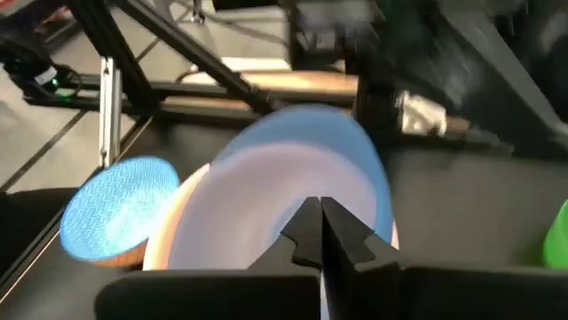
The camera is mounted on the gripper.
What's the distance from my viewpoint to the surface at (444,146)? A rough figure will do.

37 cm.

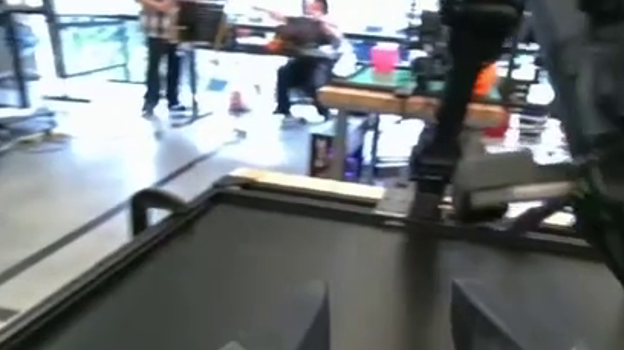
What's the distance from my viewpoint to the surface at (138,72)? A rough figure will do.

372 cm.

